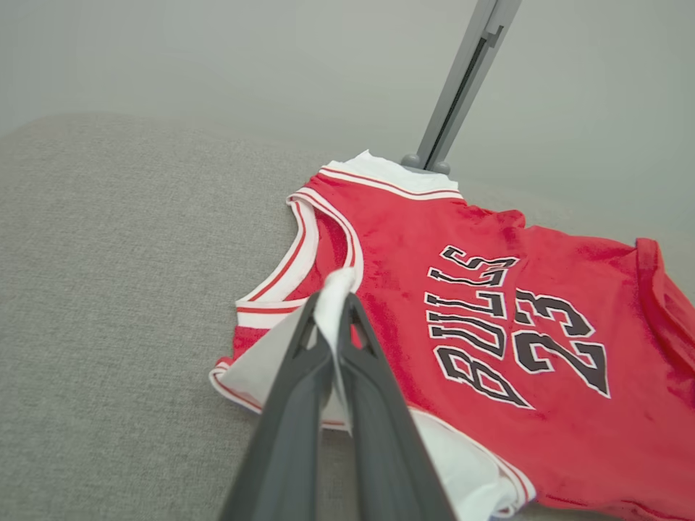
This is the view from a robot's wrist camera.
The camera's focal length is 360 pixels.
Operator: Who's farther from the camera here, the spot at x=558, y=184 or the spot at x=622, y=436?
Robot: The spot at x=558, y=184.
Operator: Can you measure the spot at x=558, y=184 to the spot at x=104, y=113?
Robot: Around 904 millimeters.
Operator: From this vantage point, how far off is the spot at x=448, y=394?
Robot: Around 220 millimeters.
Operator: Of the spot at x=104, y=113 and the spot at x=292, y=296, which has the smaller depth?
Robot: The spot at x=292, y=296.
